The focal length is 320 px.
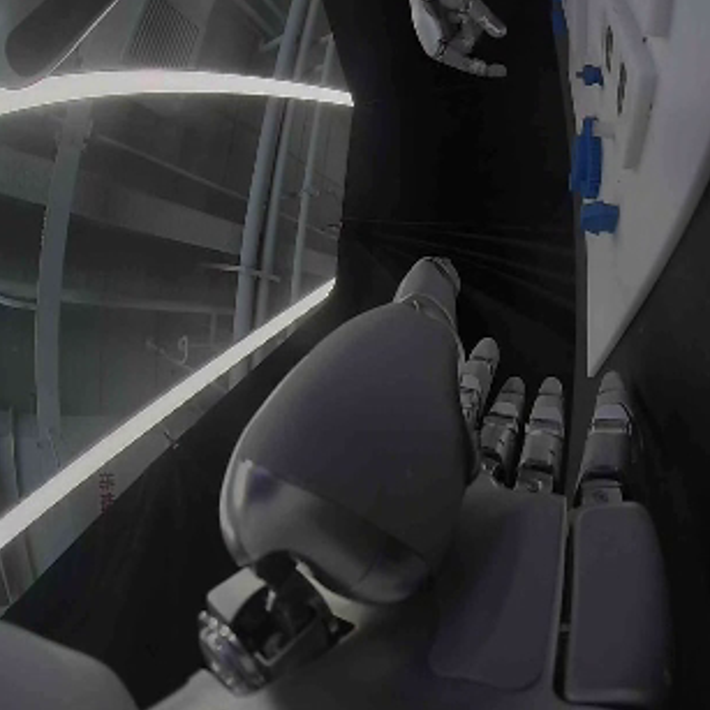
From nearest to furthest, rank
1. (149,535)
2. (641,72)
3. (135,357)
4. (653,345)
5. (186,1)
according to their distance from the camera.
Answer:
(641,72)
(653,345)
(149,535)
(186,1)
(135,357)

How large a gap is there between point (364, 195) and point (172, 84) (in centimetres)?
100.4

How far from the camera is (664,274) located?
0.076 metres

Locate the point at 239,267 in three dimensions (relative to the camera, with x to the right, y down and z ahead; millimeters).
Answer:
(-857, -486, 2217)

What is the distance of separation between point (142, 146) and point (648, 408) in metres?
2.159

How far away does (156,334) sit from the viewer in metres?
1.979

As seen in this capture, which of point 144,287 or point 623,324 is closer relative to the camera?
point 623,324

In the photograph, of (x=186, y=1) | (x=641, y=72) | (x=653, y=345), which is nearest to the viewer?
(x=641, y=72)

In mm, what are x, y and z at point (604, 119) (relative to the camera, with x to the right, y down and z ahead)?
(151, -110, 128)

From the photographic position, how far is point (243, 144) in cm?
202.5

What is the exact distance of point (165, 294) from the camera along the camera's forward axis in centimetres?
192.1

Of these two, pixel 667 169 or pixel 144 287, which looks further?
pixel 144 287

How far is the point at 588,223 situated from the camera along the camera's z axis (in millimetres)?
133

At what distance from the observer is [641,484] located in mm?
85

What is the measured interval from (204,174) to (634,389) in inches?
90.30

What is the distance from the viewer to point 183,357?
2.197 metres

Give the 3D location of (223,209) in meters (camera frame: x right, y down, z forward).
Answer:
(-0.949, -0.776, 2.035)

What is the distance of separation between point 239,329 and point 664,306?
94.34 inches

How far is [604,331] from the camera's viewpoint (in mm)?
145

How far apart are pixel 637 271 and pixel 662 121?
5.2cm

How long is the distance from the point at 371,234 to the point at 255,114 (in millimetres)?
1439

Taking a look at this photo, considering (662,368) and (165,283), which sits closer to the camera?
(662,368)

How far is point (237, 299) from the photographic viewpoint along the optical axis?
227.7cm
